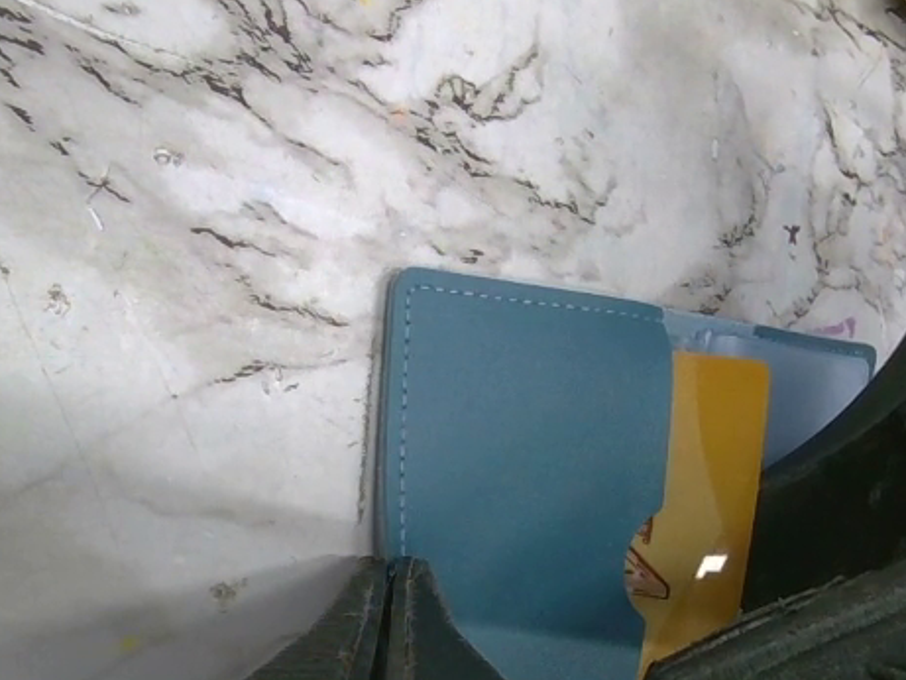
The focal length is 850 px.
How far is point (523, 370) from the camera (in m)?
0.160
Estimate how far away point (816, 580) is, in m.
0.178
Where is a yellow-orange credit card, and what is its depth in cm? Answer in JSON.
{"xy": [684, 557], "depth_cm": 17.6}
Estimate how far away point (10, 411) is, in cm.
11.5
